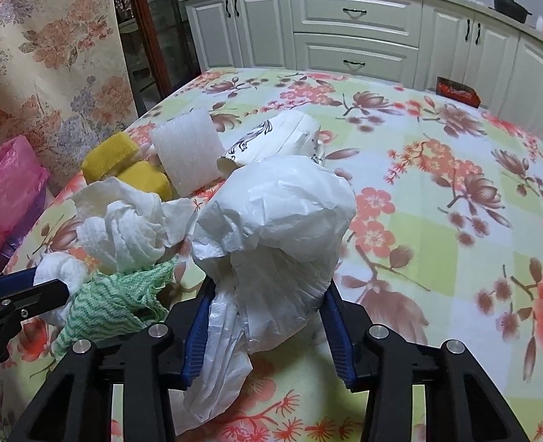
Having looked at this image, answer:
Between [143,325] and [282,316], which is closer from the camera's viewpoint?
[282,316]

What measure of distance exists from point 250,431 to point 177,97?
416 millimetres

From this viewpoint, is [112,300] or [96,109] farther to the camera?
[96,109]

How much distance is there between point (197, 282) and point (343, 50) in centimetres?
153.9

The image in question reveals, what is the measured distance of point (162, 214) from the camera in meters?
0.164

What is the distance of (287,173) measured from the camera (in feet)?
0.304

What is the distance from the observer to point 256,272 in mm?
93

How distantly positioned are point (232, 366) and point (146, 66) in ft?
7.078

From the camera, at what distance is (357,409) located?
0.104 meters

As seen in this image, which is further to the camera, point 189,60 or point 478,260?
point 189,60

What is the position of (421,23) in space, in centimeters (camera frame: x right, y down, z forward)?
(77.9, -101.1, 90.8)

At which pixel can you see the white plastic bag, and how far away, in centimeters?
(279, 229), 8.1 centimeters

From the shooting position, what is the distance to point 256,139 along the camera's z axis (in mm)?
162

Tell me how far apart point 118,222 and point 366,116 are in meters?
0.260

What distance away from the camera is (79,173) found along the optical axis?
0.268 meters

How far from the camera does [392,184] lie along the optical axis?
0.642ft

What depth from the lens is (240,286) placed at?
0.094 m

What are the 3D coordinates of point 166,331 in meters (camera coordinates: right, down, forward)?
(-0.033, 0.035, 0.074)
